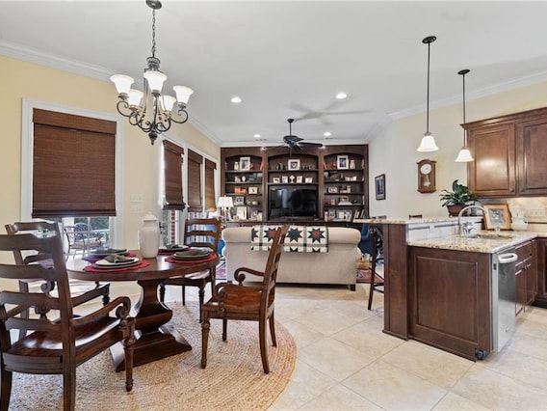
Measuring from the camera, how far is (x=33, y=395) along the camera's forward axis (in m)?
1.69

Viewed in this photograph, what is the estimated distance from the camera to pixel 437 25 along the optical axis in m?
2.67

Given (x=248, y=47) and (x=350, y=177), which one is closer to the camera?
(x=248, y=47)

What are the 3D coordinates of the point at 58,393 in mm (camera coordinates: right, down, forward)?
(-1346, 1170, 1721)

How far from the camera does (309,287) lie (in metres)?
4.04

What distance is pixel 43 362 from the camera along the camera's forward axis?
1326mm

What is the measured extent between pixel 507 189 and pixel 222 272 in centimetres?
441

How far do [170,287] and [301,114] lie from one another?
148 inches

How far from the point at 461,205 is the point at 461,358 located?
219cm

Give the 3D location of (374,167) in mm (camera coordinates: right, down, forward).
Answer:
(2330, -883, 6536)

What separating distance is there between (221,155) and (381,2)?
5.66 meters

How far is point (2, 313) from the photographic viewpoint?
1.36m

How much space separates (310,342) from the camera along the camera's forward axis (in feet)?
7.96

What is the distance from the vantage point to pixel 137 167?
3723mm

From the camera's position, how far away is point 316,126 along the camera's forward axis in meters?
6.04

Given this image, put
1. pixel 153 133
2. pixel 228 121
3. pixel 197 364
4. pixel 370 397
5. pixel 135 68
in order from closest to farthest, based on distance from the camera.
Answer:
pixel 370 397 < pixel 197 364 < pixel 153 133 < pixel 135 68 < pixel 228 121

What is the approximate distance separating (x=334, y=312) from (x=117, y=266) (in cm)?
227

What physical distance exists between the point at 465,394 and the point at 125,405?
6.76ft

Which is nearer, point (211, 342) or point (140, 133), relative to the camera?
point (211, 342)

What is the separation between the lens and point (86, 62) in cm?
321

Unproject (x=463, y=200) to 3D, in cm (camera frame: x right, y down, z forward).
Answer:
(250, -7, 372)

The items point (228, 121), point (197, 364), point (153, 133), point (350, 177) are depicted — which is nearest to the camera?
point (197, 364)
